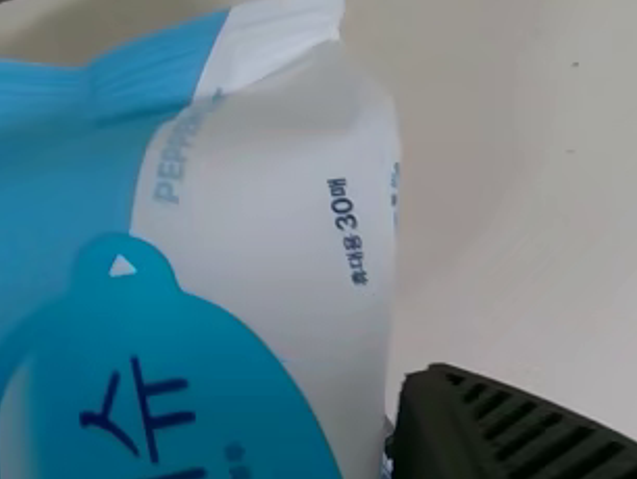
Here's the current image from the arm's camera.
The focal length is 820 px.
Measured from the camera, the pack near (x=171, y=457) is 3.7 inches away.
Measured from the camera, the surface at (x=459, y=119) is 6.3 inches away.
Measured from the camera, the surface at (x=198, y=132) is 4.1 inches away.
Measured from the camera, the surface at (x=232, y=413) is 3.8 inches away.
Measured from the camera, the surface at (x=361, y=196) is 4.1 inches away.
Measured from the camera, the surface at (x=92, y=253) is 3.7 inches away.
